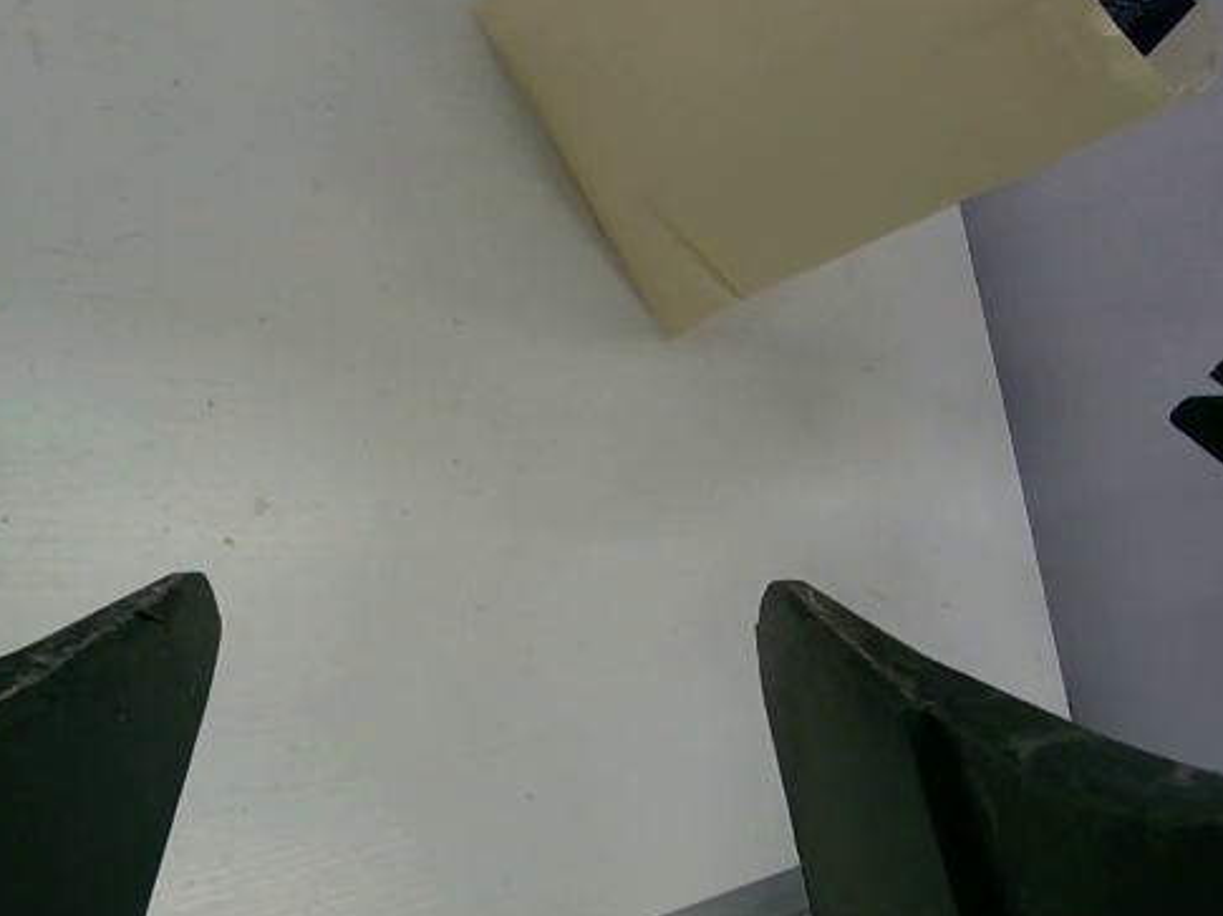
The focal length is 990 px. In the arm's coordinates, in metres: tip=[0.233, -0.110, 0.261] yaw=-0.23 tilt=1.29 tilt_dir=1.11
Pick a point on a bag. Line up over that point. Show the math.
Bag: at (770, 64)
Spot straight below the gripper: (52, 721)
Error right in the image: about 0.219 m
Error up in the image: about 0.289 m
Image right, in the arm's axes = (cos(yaw), sin(yaw)) = (cos(-0.23), sin(-0.23)) = (0.974, -0.228)
Image up, in the arm's axes = (-sin(yaw), cos(yaw)) = (0.228, 0.974)
Move = error right * image right + error up * image up = 0.219 * (0.974, -0.228) + 0.289 * (0.228, 0.974) = (0.279, 0.232) m
Goal = tip + move = (0.233, -0.110) + (0.279, 0.232) = (0.512, 0.122) m
Distance to move = sqrt(0.279^2 + 0.232^2) = 0.363 m
Lined up before moving (within 0.02 m)? 0.363 >= 0.02, so no
